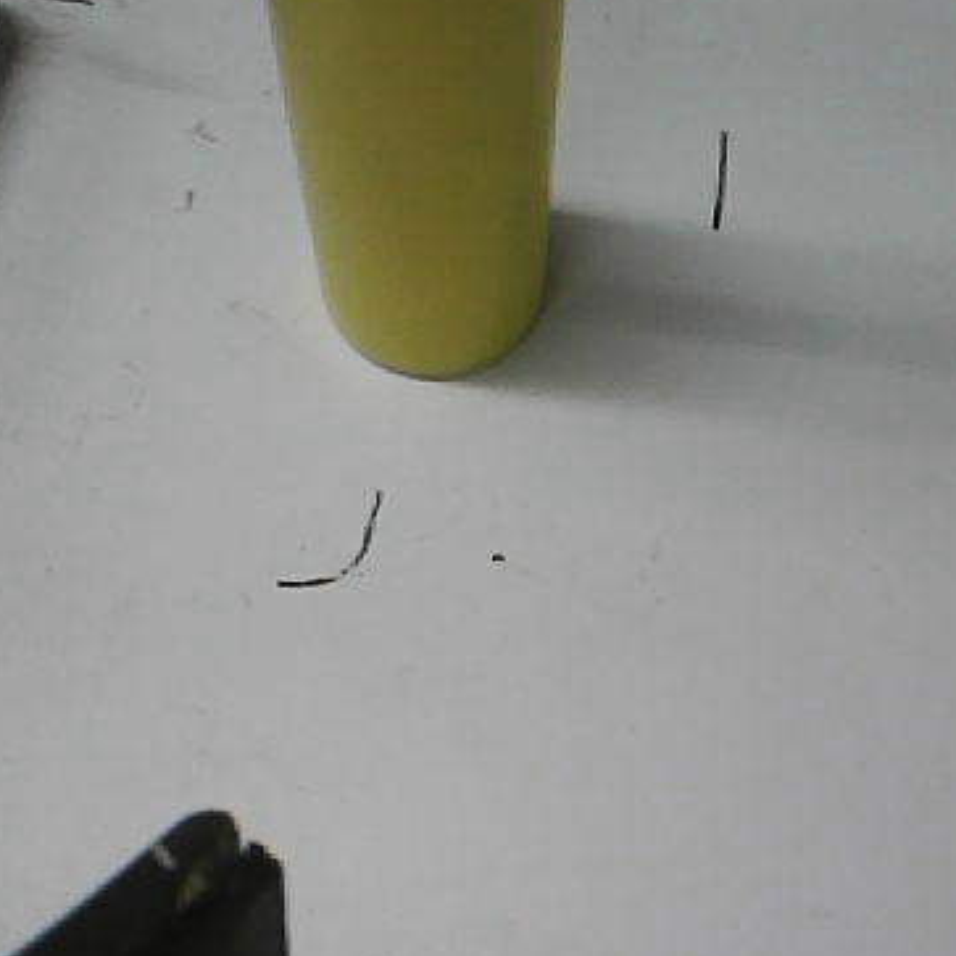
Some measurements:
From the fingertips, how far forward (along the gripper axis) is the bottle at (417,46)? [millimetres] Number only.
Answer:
173
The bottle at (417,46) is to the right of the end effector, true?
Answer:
No.
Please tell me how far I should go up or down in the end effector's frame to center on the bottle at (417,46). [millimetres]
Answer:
up 72
